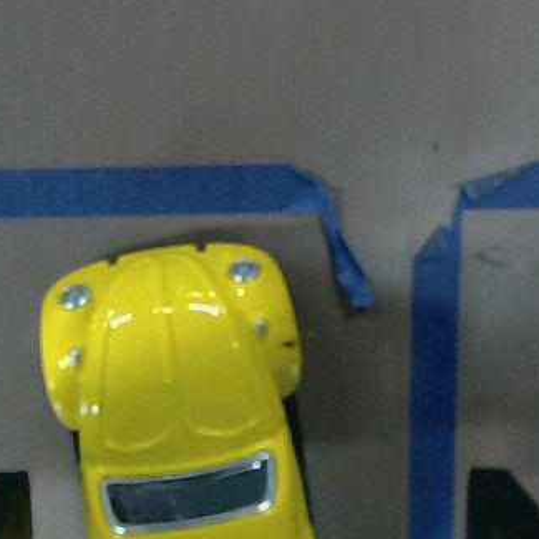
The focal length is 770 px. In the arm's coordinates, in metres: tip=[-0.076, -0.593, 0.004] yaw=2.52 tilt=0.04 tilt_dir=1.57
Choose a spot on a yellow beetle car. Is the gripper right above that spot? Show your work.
Yellow beetle car: pixel (174, 438)
Spot straight below the gripper: (252, 486)
Offset right in the picture: about -0.016 m
Offset up in the picture: about 0.021 m
Picture right, in the arm's axes = (cos(yaw), sin(yaw)) = (cos(2.52), sin(2.52)) = (-0.813, 0.582)
Picture up, in the arm's axes = (-sin(yaw), cos(yaw)) = (-0.582, -0.813)
Move = offset right * picture right + offset up * picture up = -0.016 * (-0.813, 0.582) + 0.021 * (-0.582, -0.813) = (0.001, -0.026) m
New position = tip + move = (-0.076, -0.593) + (0.001, -0.026) = (-0.075, -0.619) m
Length of the move = sqrt(0.001^2 + (-0.026)^2) = 0.026 m
Lined up (within 0.02 m)? 0.026 >= 0.02, so no
